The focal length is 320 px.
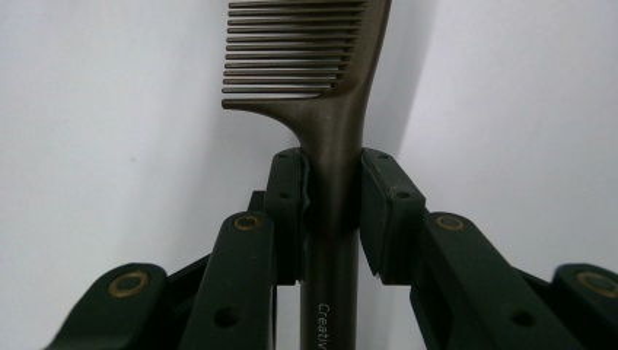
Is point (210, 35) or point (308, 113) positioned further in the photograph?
point (210, 35)

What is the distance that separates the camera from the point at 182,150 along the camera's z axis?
0.14 m

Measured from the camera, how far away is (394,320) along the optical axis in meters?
0.13

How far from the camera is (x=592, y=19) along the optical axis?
13.0 centimetres

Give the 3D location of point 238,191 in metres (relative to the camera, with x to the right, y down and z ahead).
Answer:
(-0.031, 0.007, 0.141)

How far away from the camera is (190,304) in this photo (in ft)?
0.22

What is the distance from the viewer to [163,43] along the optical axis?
147 millimetres

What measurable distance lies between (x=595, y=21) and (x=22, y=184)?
0.871 ft

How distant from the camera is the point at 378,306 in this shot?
0.13m

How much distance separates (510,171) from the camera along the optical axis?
13.0 cm

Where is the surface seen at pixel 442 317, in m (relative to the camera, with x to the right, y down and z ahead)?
(0.029, 0.031, 0.069)

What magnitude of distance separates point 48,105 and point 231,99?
113 mm

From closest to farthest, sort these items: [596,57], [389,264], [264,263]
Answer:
[264,263], [389,264], [596,57]

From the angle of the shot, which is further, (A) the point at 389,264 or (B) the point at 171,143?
(B) the point at 171,143

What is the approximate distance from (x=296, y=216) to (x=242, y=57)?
0.06m

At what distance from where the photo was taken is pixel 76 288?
5.74 inches

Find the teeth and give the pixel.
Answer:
(292,50)

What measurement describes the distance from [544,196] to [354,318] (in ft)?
0.31
